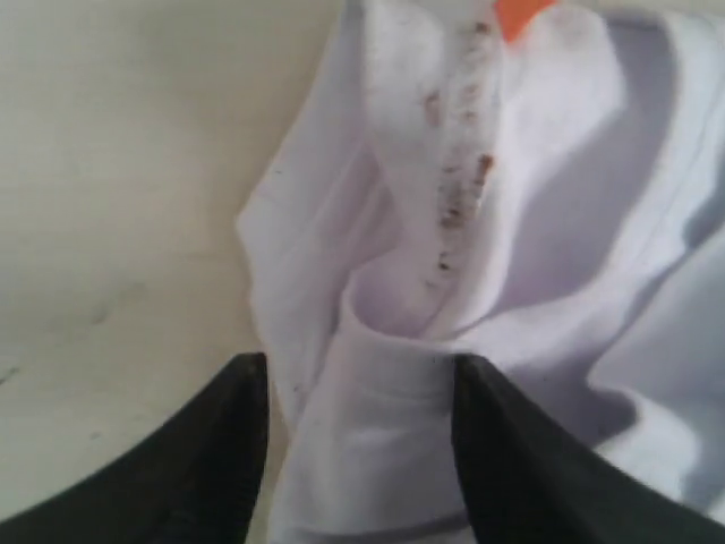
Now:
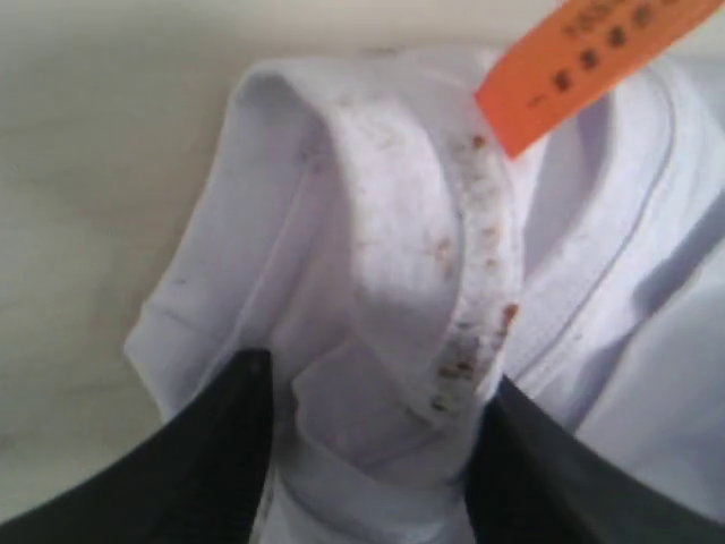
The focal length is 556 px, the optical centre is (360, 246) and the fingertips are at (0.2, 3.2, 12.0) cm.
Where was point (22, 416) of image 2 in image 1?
[143, 267]
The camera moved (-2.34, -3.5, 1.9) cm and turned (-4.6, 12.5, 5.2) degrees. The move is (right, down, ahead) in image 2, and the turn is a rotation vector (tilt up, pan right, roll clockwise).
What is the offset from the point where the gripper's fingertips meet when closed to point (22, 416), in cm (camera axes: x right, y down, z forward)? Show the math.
In image 1: (143, 267)
Lens distortion: small
Corrected for the turn = (143, 267) rotated by (4.6, -12.5, -5.2) degrees = (-11, 250)
Parallax in y = 250 - 416 = -166 px
Pixels from centre = 250 - 246 = 4 px
Depth = (focal length * move down - pixels from centre * move ahead) / parallax = (556 * (-3.5) - 4 * 1.9) / (-166) = (-1946 - 7.6) / (-166) = -1953.6 / (-166) = 11.8 cm
Right of the camera = (x - centre x) * depth / focal length = (22 - 360) * 11.8 / 556 = -7.2 cm
Down from the camera = (y - centre y) * depth / focal length = (416 - 246) * 11.8 / 556 = 3.6 cm
Offset = (right, down, depth) - fingertips = (-7.2, 3.6, 11.8) - (0.2, 3.2, 12.0) = (-7.4, 0.4, -0.2) cm
Would closing now pinch that exact spot? no
